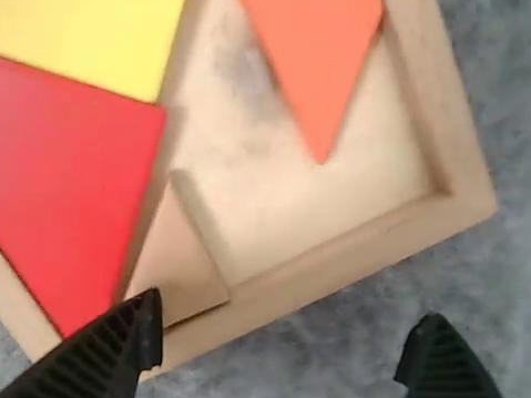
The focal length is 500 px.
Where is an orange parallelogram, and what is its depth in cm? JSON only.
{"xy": [308, 27], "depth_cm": 10.6}
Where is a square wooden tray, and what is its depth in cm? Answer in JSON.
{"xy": [336, 253], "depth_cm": 12.6}
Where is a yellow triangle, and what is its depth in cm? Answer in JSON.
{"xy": [54, 6], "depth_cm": 10.1}
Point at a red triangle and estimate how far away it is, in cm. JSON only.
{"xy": [21, 149], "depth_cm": 11.0}
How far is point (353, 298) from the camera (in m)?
0.138
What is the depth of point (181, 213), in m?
0.123
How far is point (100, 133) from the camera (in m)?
0.110
